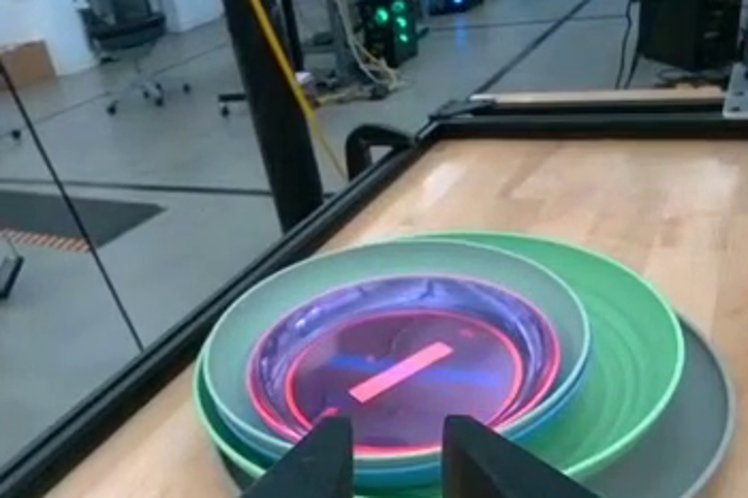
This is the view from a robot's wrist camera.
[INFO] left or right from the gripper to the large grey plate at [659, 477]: Right.
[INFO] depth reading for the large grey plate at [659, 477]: 28.2 cm.
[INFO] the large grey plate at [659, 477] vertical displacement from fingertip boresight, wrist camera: Down: 9.5 cm.
